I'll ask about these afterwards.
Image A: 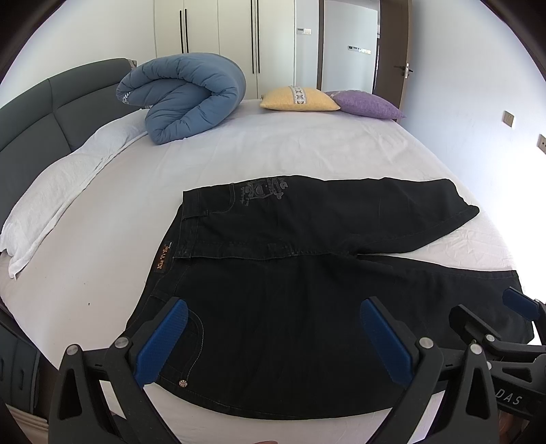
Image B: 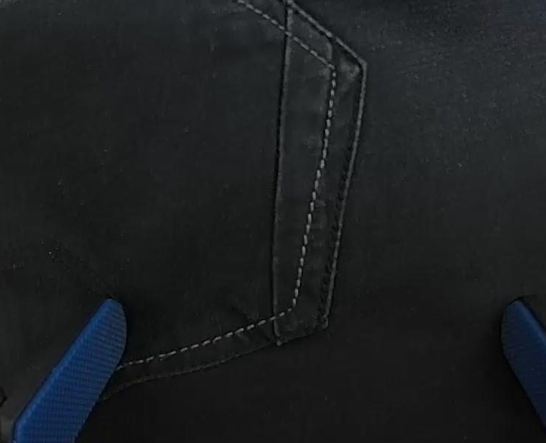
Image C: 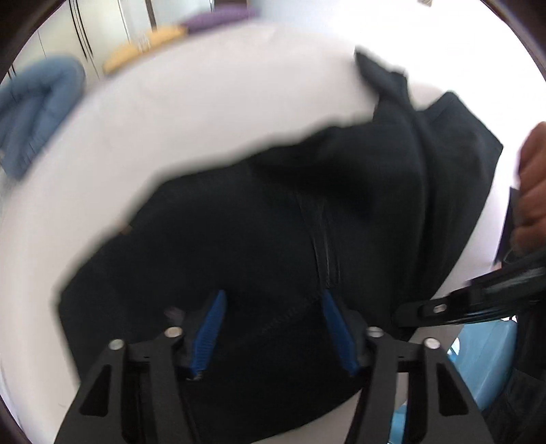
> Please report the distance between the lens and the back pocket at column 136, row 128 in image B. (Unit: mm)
About 121 millimetres
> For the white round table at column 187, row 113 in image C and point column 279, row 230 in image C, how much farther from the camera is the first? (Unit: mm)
About 109 millimetres
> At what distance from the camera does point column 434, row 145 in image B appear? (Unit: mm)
About 114 millimetres
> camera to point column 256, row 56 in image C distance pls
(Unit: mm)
About 340 millimetres
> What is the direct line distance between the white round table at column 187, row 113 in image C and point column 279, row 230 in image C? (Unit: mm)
About 242 millimetres
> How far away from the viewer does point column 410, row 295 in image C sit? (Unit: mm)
About 143 millimetres
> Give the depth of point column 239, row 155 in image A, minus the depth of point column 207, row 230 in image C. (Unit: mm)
476 millimetres
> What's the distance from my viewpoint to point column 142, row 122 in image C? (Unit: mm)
About 259 millimetres
